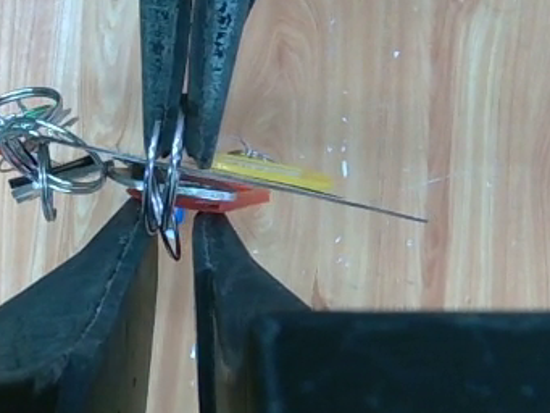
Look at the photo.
Report the point-to-point distance between the spot at pixel (91, 221) and the spot at pixel (116, 76).
A) 125 mm
B) 77 mm
C) 203 mm
-> B)
Report the point-to-point distance between the spot at pixel (225, 83) and the spot at pixel (178, 271).
A) 382 mm
B) 267 mm
C) 186 mm
D) 546 mm
-> B)
Report the point-to-point distance between the spot at pixel (139, 149) and the spot at pixel (478, 367).
A) 700 mm
B) 331 mm
-> B)
Can you see whether the spot at pixel (178, 271) or the spot at pixel (225, 83) is farther from the camera?
A) the spot at pixel (178, 271)
B) the spot at pixel (225, 83)
-> A)
Is the spot at pixel (478, 367) nearer the camera than the spot at pixel (91, 221), or is it the reverse?
A) the spot at pixel (91, 221)
B) the spot at pixel (478, 367)
-> B)
What's the camera depth reading for the spot at pixel (247, 273)?
A) 14 mm
B) 102 mm
C) 53 mm
D) 27 mm
-> B)
Guess how far the spot at pixel (139, 149) is from the lens.
A) 1039 mm
B) 506 mm
C) 725 mm
D) 354 mm
-> D)
